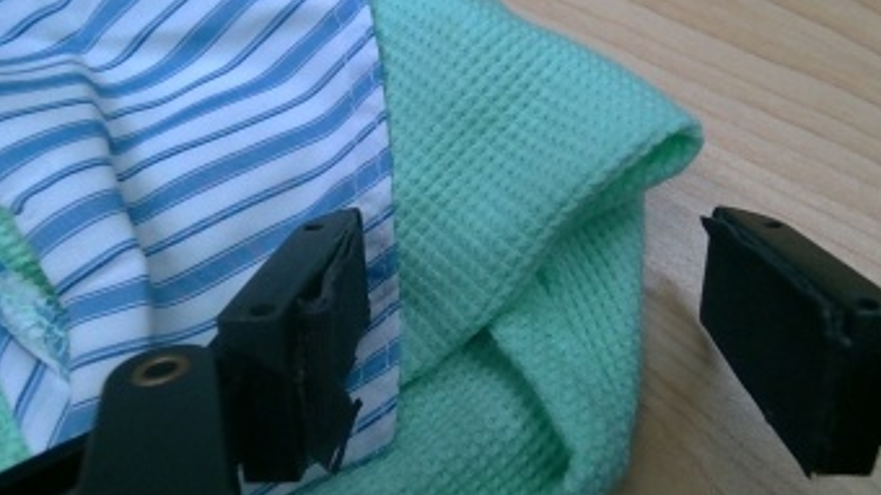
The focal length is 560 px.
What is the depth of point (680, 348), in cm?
10.7
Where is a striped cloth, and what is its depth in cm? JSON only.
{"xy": [164, 110], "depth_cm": 10.3}
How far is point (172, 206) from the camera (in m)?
0.096
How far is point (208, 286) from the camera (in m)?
0.090
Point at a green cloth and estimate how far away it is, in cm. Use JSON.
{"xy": [537, 136], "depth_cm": 10.2}
